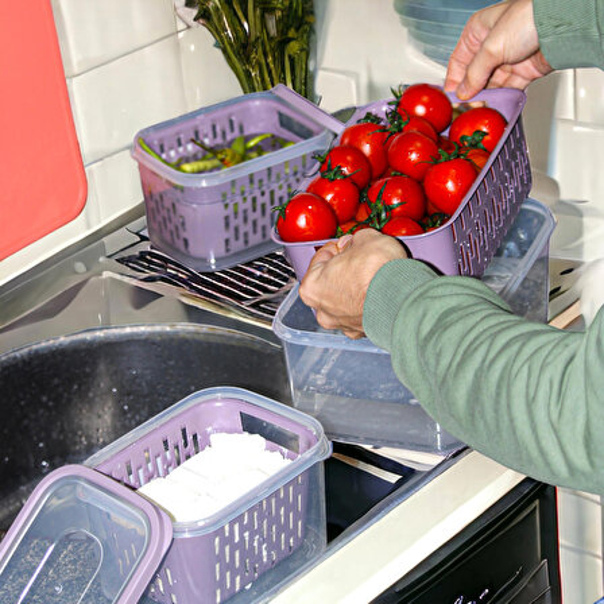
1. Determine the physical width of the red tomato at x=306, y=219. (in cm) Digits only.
5.7
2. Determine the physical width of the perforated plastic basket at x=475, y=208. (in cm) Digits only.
18.3
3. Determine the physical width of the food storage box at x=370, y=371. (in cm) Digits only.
22.0
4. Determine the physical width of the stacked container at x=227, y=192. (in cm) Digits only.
18.5
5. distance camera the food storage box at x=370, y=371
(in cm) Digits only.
155.9
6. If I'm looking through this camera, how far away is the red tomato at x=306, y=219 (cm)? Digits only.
157.0
